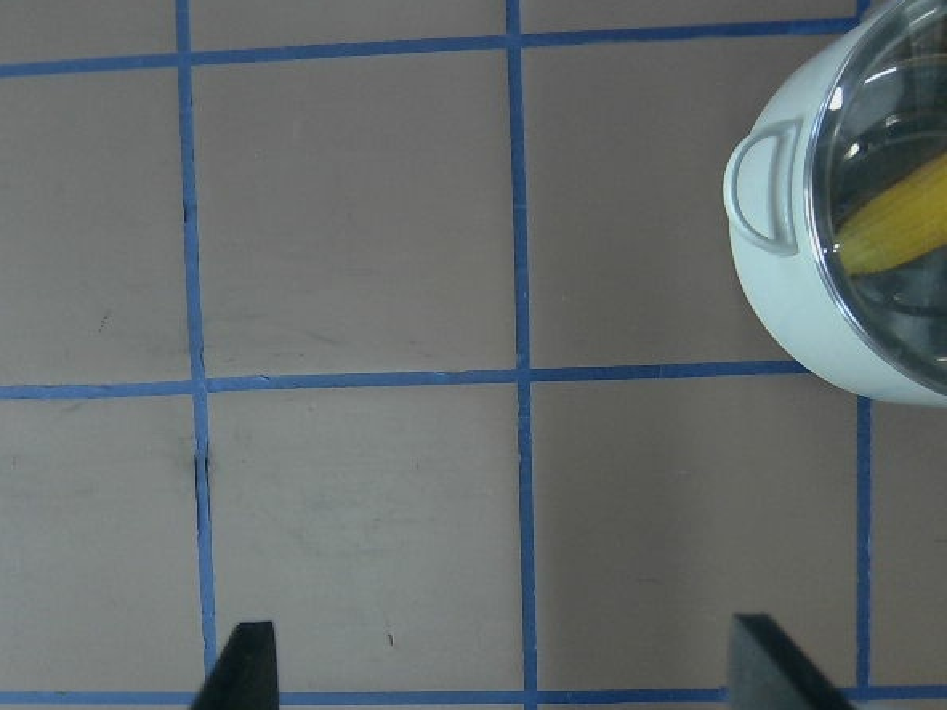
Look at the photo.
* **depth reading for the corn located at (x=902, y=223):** 437 millimetres.
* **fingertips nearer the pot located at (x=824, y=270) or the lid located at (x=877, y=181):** The pot.
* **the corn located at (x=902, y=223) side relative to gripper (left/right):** Right.
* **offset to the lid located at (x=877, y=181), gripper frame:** Right 269 millimetres, up 144 millimetres, forward 330 millimetres.
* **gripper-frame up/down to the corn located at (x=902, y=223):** Up 114 millimetres.
